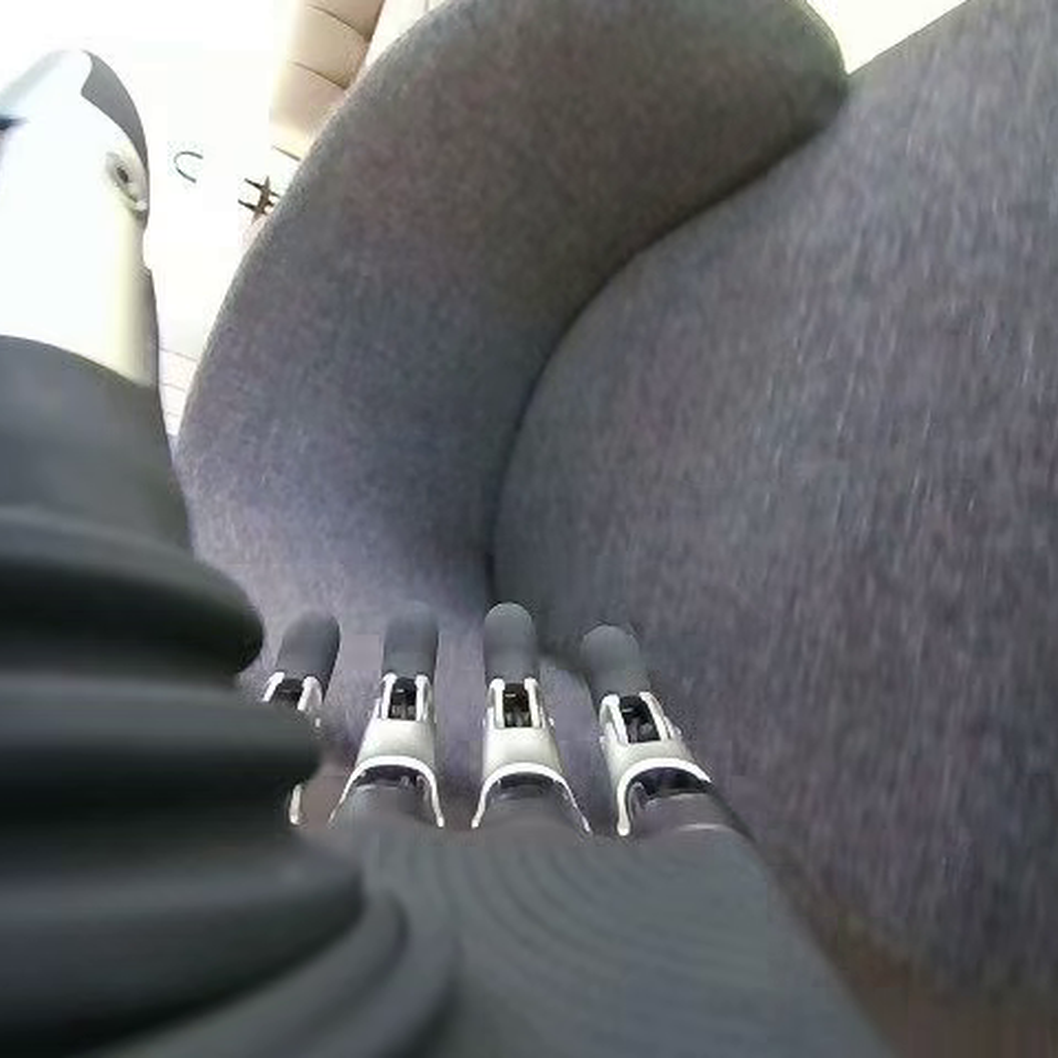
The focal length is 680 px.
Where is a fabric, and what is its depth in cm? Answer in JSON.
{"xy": [854, 446], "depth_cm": 41.6}
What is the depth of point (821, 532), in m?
0.415
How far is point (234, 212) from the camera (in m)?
1.804
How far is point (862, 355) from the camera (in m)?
0.434
